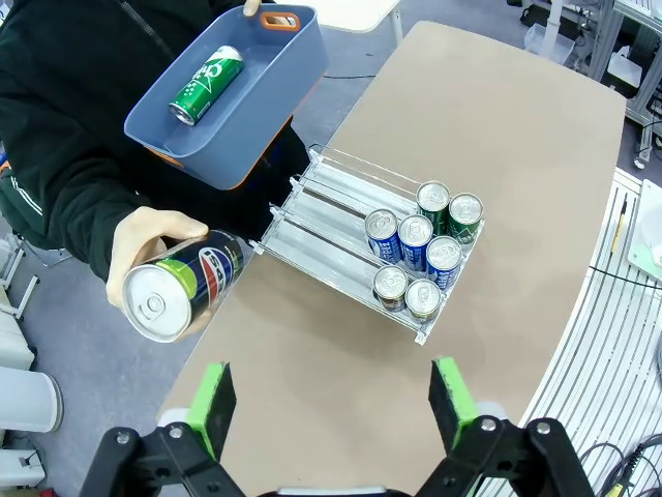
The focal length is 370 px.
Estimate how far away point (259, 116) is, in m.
0.450
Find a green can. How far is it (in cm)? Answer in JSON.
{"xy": [465, 209], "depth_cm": 52.7}
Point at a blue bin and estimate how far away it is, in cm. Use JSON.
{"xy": [219, 149], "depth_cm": 42.0}
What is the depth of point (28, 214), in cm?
152.8
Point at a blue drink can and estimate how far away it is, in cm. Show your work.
Pixel: (415, 232)
Endpoints: (401, 240), (427, 244)
Size in pixels = sqrt((427 - 401)**2 + (244 - 240)**2) = 26 px
True size ~ 3.9 cm
Distance = focal length * true size / size in pixels = 370 * 3.9 / 26 = 55.5 cm
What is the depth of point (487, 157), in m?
0.693
